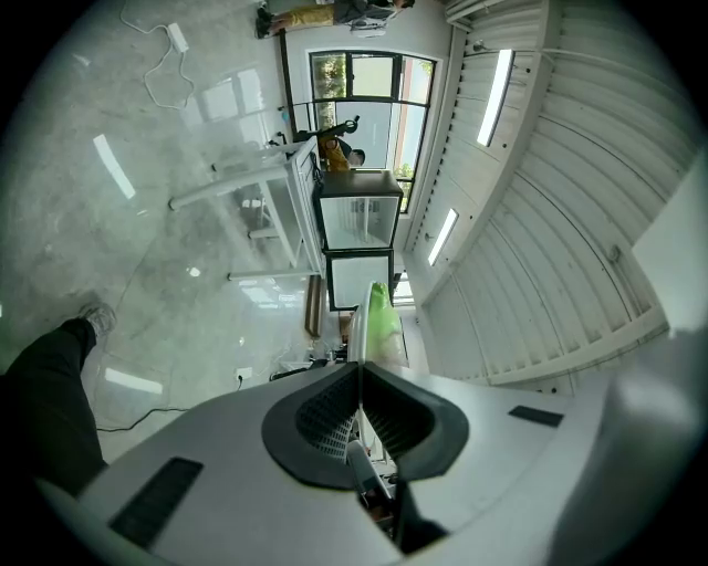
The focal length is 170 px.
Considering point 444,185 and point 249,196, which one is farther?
point 444,185

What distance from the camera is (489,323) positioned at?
6.769ft

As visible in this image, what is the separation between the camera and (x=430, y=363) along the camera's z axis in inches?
135.20

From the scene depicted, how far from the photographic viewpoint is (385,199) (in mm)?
1039

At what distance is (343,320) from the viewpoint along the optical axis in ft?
18.867

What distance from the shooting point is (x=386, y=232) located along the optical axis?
1.135 m

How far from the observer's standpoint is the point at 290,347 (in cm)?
239.9

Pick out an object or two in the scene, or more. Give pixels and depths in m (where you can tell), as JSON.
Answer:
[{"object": "plate", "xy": [357, 324]}, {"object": "eggplant", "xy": [379, 310], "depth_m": 0.130}]

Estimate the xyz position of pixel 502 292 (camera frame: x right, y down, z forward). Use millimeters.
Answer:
(1959, 154, 1825)

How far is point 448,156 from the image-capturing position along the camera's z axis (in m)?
2.607

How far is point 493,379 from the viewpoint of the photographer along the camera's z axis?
1.734 meters

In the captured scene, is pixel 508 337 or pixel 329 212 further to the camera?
pixel 508 337

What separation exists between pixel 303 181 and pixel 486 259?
2.616 metres

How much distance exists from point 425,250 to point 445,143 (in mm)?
2552

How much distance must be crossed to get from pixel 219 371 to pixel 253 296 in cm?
78.9

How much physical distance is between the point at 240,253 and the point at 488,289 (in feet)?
10.261

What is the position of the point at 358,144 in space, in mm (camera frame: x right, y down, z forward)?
(46, -2764, 2821)

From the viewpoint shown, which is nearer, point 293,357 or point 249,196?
point 249,196
